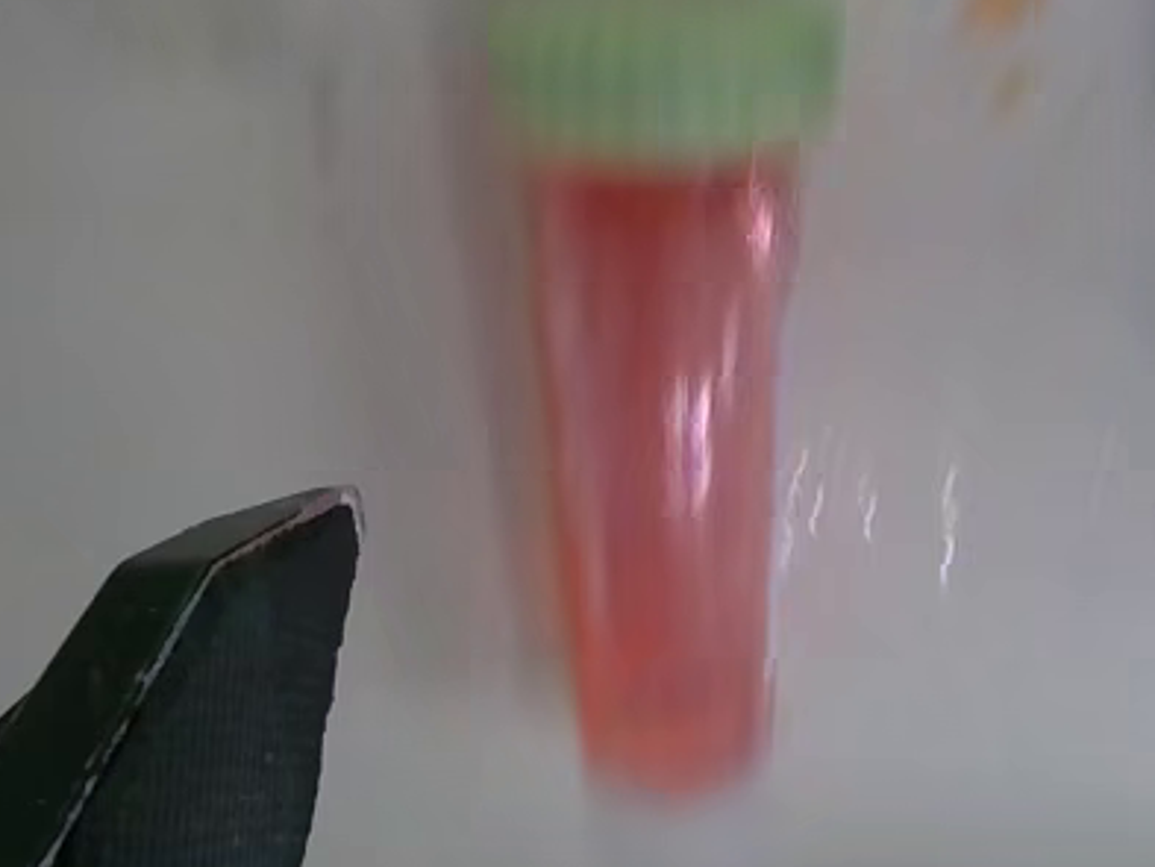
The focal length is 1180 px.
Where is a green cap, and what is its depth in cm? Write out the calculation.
Location: (648, 72)
Opposite edges: (492, 72), (836, 72)
Apparent size = 836 - 492 = 344 px
Actual size ≈ 3.8 cm
Depth = focal length * actual size / apparent size = 1180 * 3.8 / 344 = 13.0 cm
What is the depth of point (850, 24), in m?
0.128
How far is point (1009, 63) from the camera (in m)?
0.133
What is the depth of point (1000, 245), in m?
0.145
